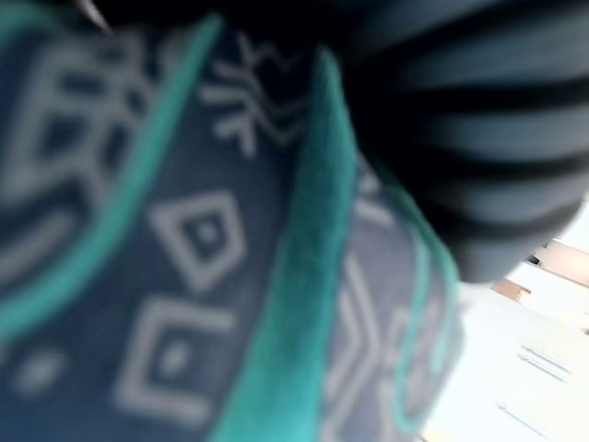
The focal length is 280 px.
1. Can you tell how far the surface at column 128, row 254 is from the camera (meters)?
0.049 m
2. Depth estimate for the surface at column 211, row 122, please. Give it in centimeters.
4.9 cm
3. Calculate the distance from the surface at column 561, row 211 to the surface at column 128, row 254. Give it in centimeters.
10.5 cm
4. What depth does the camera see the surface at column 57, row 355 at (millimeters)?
44 mm
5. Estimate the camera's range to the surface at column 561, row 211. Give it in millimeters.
75 mm
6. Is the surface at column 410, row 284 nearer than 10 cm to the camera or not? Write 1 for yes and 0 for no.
1
